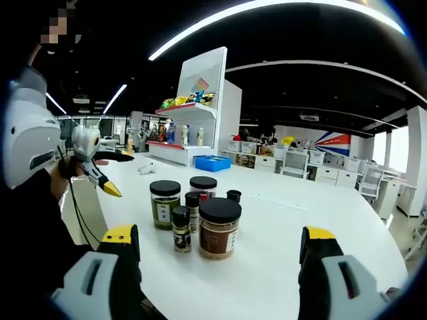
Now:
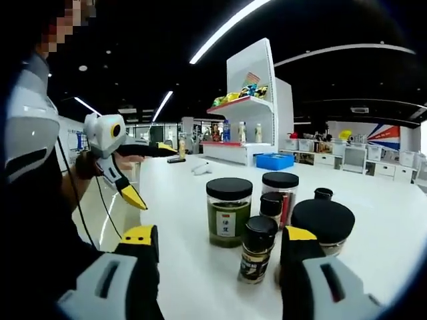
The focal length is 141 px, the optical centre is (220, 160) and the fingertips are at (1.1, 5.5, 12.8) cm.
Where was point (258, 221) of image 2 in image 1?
[180, 208]
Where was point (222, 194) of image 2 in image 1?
[161, 192]
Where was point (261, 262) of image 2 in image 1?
[184, 234]
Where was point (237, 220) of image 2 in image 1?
[170, 209]
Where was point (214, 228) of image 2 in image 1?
[156, 215]
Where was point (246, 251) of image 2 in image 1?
[174, 227]
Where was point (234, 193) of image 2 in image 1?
[168, 191]
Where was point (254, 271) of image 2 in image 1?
[181, 240]
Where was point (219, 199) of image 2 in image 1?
[158, 195]
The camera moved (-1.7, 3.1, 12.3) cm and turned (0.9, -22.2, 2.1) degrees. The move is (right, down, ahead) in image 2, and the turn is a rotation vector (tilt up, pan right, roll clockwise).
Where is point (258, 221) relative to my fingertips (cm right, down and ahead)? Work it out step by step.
Match in image 1: (180, 208)
Lens distortion: too large to triangulate
Depth by eye ≈ 14.5 cm
Right of the camera ≈ 4.3 cm
Down from the camera ≈ 6.9 cm
From the fingertips = (right, down, depth) − fingertips = (4.3, 6.9, 14.5) − (1.1, 5.5, 12.8) = (3.2, 1.4, 1.7) cm
Between the fingers? no
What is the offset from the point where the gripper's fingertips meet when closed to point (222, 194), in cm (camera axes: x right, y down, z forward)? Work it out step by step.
Match in image 1: (161, 192)
Lens distortion: small
Corrected for the turn = (161, 192) rotated by (-0.9, 22.2, -2.1) degrees = (220, 193)
Parallax in x = 220 − 222 = -2 px, too small to triangulate
Depth by eye ≈ 21.8 cm
Right of the camera = (x − centre x) × depth ÷ focal length = (222 − 220) × 21.8 ÷ 141 = 0.3 cm
Down from the camera = (y − centre y) × depth ÷ focal length = (194 − 160) × 21.8 ÷ 141 = 5.3 cm
From the fingertips = (right, down, depth) − fingertips = (0.3, 5.3, 21.8) − (1.1, 5.5, 12.8) = (-0.8, -0.2, 9.0) cm
Between the fingers? no
